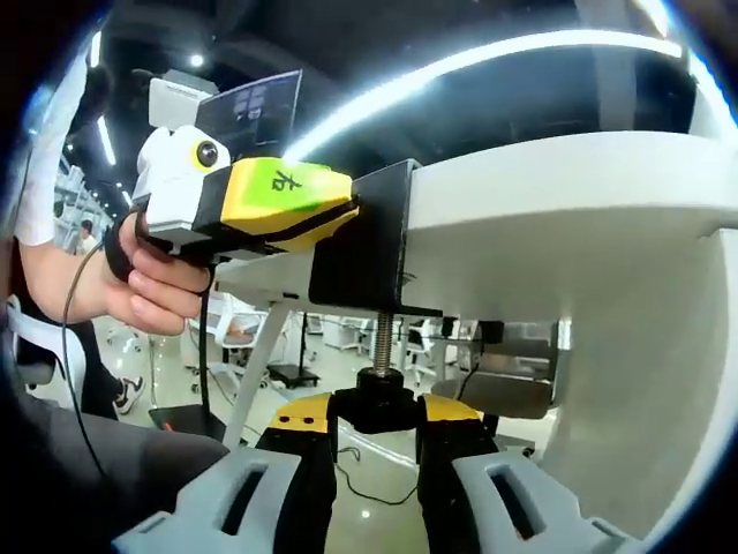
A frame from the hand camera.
How far back from the lens is the black C-shaped clamp fixture? Tell me briefly. (Use 'missing' if it's out of view.)
Answer: I'd say 87 mm.
Locate a black knob with one point. (Use 'missing' if it's out of view.)
Answer: column 375, row 404
Point to the slanted white leg. (Use 'missing' if it's out of view.)
Answer: column 260, row 358
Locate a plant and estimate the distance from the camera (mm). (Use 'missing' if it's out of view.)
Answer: missing
